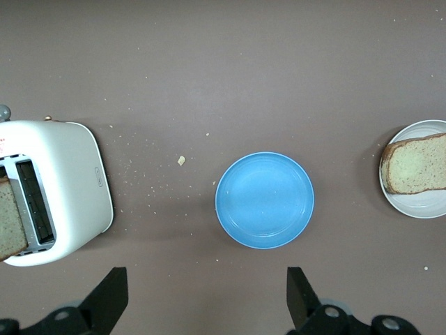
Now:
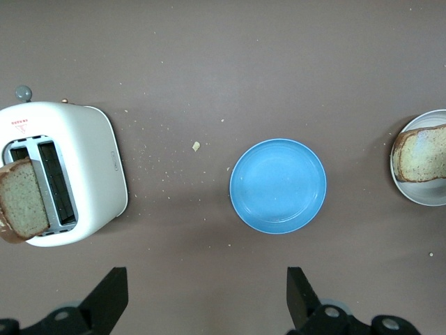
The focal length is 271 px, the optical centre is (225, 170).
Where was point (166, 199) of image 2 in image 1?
[152, 214]
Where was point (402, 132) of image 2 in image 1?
[390, 143]
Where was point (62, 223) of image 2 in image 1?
[41, 242]
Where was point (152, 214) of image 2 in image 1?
[138, 229]
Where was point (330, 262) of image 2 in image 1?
[321, 276]
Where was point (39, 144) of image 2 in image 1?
[17, 163]
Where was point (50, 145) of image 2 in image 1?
[29, 163]
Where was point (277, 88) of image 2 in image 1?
[261, 101]
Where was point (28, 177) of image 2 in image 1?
[5, 197]
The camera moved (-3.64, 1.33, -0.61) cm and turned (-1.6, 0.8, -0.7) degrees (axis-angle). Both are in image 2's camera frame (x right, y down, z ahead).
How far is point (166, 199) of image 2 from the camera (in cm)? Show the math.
Same point in image 1: (152, 214)
Lens distortion: small
Without the rotation = (152, 214) rotated by (1.6, -0.8, 0.7) degrees = (148, 206)
Shift in x = 148 - 166 = -18 px
Pixels from centre = 148 - 225 = -77 px
Depth = (focal length * move right - pixels from centre * move ahead) / shift = (271 * (-3.64) - (-77) * (-0.61)) / (-18) = (-986.44 - 46.97) / (-18) = -1033.41 / (-18) = 57.4 cm
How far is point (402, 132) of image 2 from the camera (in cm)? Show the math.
Same point in image 1: (390, 143)
Lens distortion: small
Without the rotation = (390, 143) rotated by (1.6, -0.8, 0.7) degrees = (386, 138)
Shift in x = 386 - 402 = -16 px
Pixels from centre = 386 - 225 = 161 px
Depth = (focal length * move right - pixels from centre * move ahead) / shift = (271 * (-3.64) - 161 * (-0.61)) / (-16) = (-986.44 - (-98.21)) / (-16) = -888.23 / (-16) = 55.5 cm
